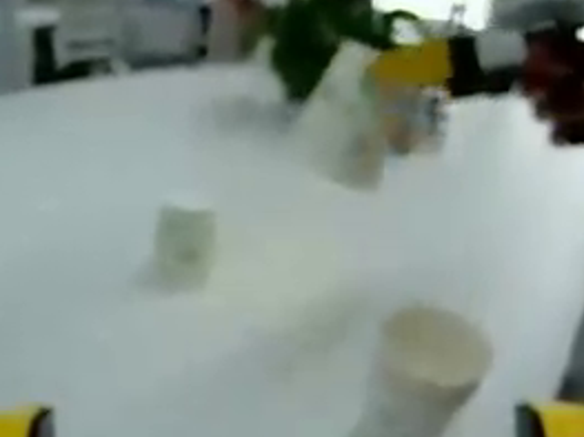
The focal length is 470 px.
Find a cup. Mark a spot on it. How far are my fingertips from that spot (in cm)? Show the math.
Where the fingertips would meet: at (263, 392), depth: about 12.4 cm
Cup: at (187, 231), depth: about 43.0 cm
Ahead = object depth - fingertip depth = 43.0 - 12.4 = 30.6 cm
Right of the fingertips: about -7.6 cm
Down from the fingertips: about -3.1 cm
Straight-line distance = sqrt(ahead^2 + right^2 + down^2) = sqrt(30.6^2 + (-7.6)^2 + (-3.1)^2) = 31.7 cm
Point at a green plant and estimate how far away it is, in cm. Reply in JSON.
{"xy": [320, 18], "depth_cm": 79.0}
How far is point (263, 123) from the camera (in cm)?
95.3
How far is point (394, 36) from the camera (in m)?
0.824
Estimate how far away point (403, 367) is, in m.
0.251
